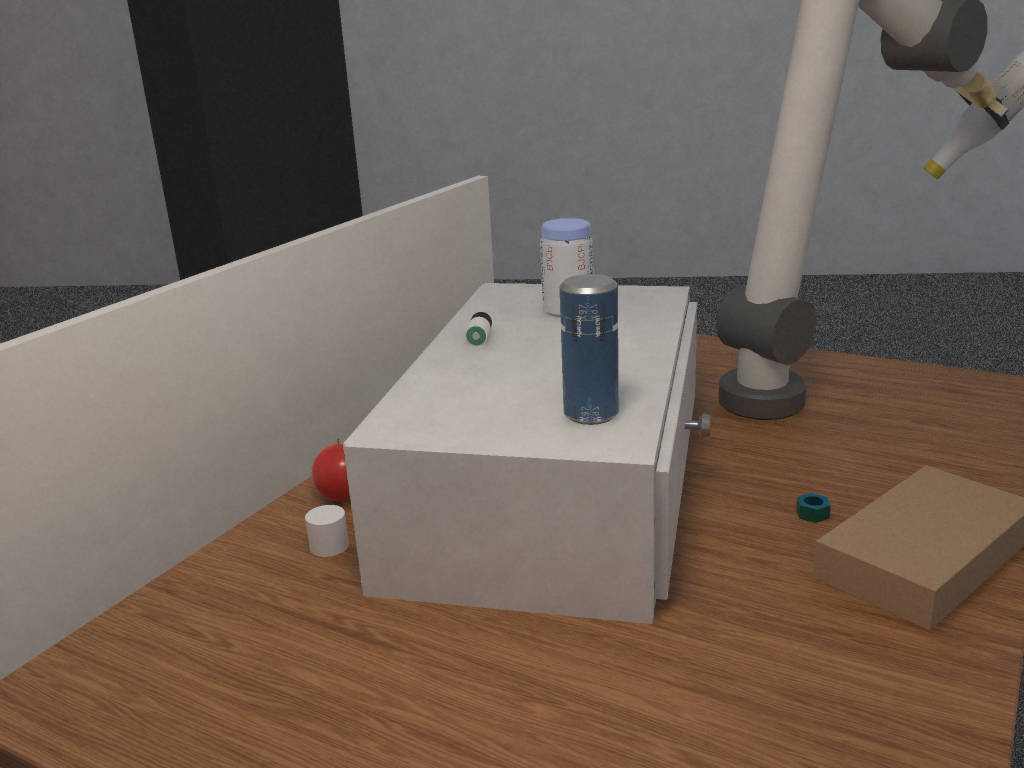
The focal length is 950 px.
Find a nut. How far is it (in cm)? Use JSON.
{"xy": [813, 507], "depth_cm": 102.6}
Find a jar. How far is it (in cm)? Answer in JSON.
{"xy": [563, 257], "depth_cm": 115.6}
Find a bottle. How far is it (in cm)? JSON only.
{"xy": [980, 120], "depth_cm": 143.2}
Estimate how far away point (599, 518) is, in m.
0.851
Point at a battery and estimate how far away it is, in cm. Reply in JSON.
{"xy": [478, 329], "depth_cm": 110.5}
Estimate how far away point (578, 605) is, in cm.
89.2
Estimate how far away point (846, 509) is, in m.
1.051
